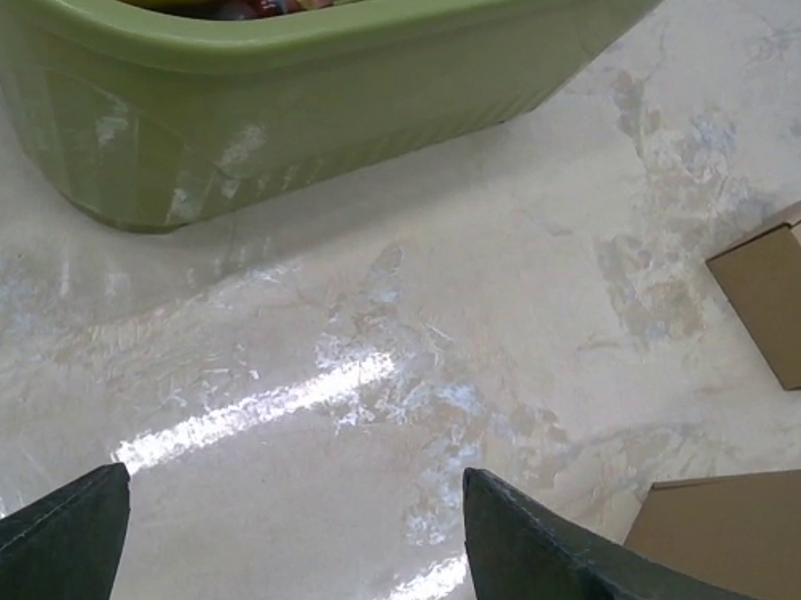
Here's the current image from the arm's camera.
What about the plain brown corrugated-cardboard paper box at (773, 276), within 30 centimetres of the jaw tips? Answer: no
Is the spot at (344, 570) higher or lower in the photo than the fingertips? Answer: lower
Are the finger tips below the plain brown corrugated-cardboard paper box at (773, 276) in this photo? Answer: yes
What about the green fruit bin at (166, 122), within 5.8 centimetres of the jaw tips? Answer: no
